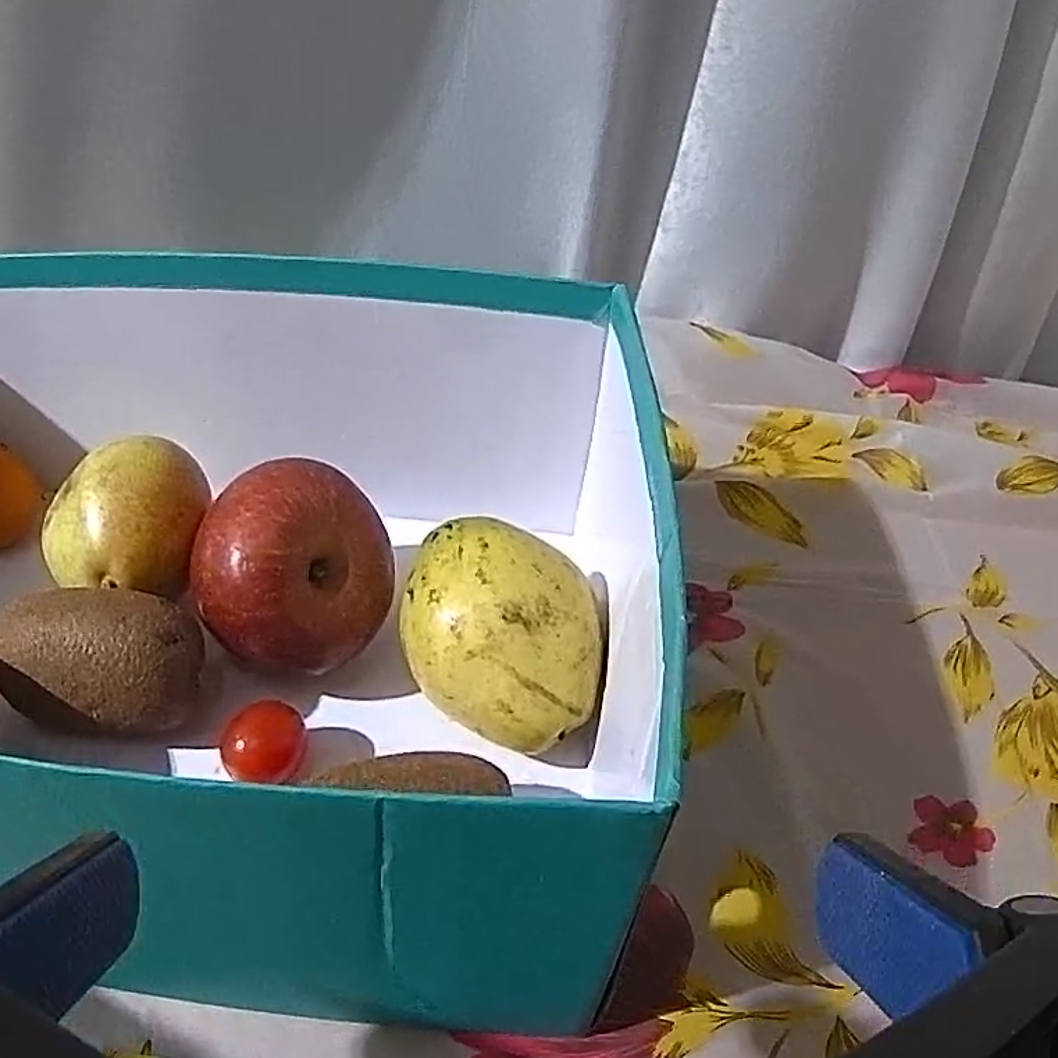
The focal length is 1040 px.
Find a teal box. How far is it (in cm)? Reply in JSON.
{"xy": [238, 883], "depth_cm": 20.6}
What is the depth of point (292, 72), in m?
0.42
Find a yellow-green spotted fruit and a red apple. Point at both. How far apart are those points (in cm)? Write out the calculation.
Yellow-green spotted fruit: pixel (501, 631), depth ≈ 29.6 cm
Red apple: pixel (295, 562), depth ≈ 31.2 cm
Offset in the image plane ≈ 6.5 cm
Depth offset = 31.2 - 29.6 = 1.6 cm
Total distance = √(offset in the image plane² + depth offset²) = √(6.5² + 1.6²) = 6.7 cm
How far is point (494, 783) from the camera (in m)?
0.28
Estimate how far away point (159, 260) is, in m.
0.33
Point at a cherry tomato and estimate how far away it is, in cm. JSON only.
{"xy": [260, 740], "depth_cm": 30.0}
